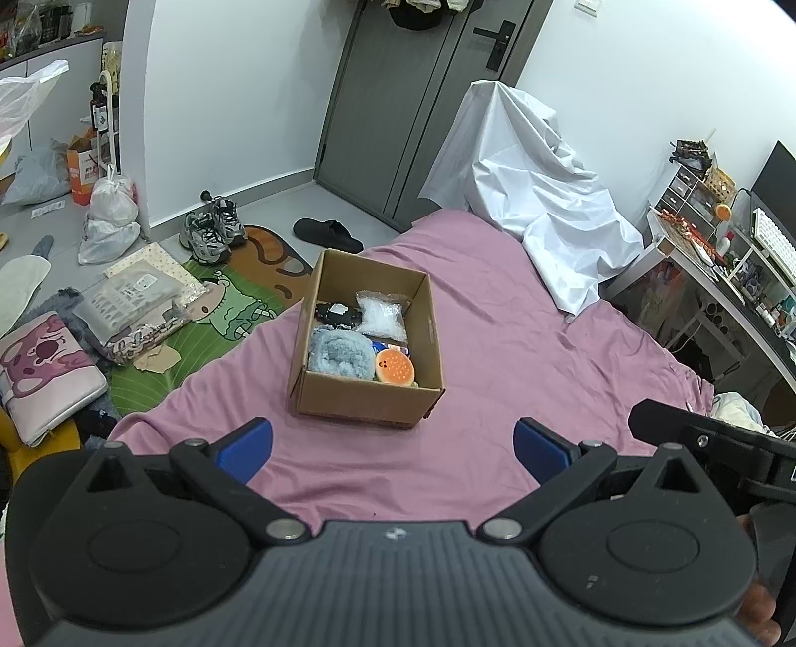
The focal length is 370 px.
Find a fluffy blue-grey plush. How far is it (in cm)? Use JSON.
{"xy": [341, 354], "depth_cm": 39.0}
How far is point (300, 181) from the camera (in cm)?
157.6
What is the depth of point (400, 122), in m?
1.28
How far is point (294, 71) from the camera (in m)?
1.11
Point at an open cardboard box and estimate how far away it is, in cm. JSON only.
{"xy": [366, 398], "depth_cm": 36.7}
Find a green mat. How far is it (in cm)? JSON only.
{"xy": [219, 319], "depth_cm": 95.9}
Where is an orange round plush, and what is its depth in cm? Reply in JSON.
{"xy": [394, 367], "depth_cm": 40.1}
